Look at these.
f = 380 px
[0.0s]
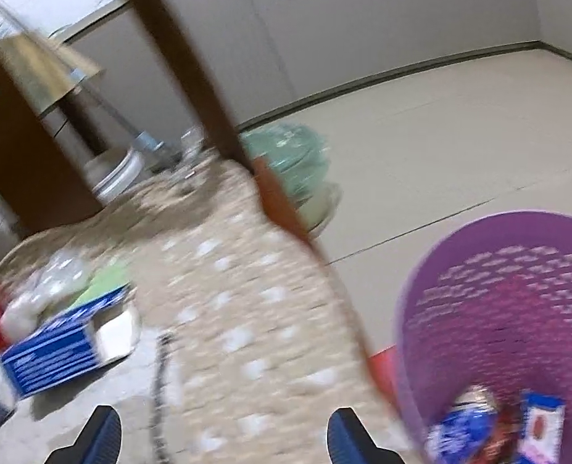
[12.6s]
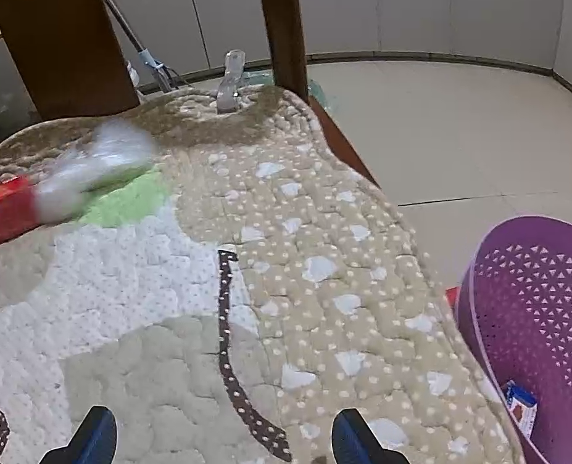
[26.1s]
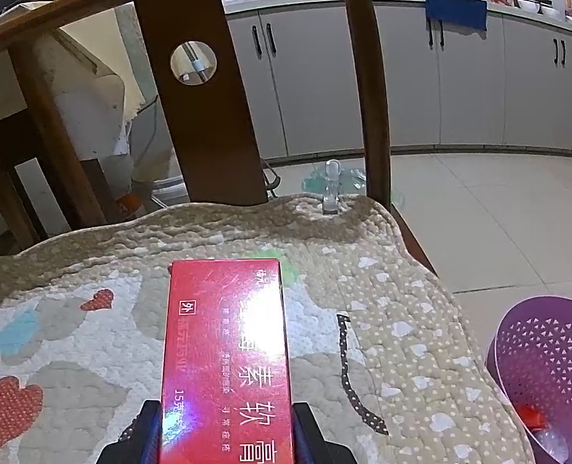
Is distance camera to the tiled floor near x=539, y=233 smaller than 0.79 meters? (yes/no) No
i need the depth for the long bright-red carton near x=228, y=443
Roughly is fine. 0.09 meters
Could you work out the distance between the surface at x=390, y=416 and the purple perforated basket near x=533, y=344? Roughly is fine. 0.25 meters
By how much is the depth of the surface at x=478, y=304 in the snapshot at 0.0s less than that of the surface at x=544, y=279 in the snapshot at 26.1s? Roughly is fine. 0.69 meters
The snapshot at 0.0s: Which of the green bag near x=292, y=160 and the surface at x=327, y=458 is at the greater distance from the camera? The green bag near x=292, y=160
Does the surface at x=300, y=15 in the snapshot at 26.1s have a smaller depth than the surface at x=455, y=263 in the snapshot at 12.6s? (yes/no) No
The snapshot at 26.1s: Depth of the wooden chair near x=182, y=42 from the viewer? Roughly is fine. 0.37 meters
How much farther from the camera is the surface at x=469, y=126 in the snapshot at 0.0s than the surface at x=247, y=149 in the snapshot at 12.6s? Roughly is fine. 0.85 meters
